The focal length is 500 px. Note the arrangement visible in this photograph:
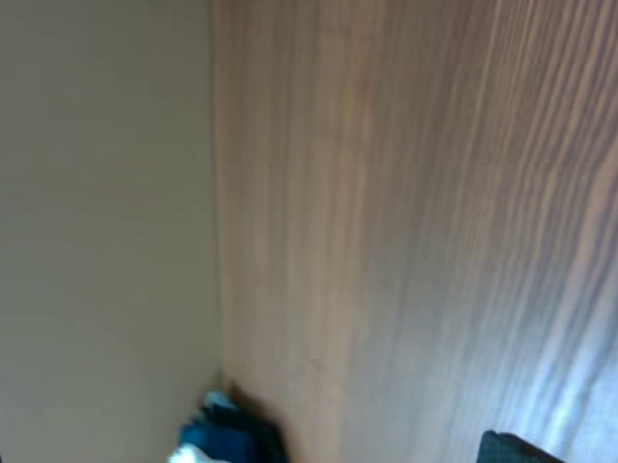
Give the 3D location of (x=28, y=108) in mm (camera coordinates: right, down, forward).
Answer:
(-383, -170, 636)

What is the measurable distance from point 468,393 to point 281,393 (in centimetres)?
42.2

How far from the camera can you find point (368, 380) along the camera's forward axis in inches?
25.01

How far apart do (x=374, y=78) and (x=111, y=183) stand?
1.485 feet

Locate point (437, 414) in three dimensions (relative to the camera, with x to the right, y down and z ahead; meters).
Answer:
(0.135, 0.195, 0.547)

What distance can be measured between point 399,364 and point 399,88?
0.988ft

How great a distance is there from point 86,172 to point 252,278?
320 millimetres

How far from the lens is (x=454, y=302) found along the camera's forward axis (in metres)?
0.493

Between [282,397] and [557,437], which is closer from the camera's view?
[557,437]

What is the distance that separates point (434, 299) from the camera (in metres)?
0.513

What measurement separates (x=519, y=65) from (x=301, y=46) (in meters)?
0.277

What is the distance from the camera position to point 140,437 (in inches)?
37.70

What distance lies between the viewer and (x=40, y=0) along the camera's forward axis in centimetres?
60.9

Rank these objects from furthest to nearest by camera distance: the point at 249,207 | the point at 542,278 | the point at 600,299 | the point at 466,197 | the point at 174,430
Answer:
the point at 174,430
the point at 249,207
the point at 466,197
the point at 542,278
the point at 600,299

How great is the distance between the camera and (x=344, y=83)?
547 mm

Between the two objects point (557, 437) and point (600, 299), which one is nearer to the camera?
point (600, 299)

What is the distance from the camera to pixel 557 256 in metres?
0.400

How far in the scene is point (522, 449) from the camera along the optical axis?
3.28 inches

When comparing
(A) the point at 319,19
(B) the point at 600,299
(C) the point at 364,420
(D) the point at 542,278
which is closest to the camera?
(B) the point at 600,299

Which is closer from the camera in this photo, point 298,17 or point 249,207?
point 298,17

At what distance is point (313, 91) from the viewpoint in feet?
1.942

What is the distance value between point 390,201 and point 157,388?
664mm

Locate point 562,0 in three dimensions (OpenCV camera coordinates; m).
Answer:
(0.165, -0.153, 0.356)
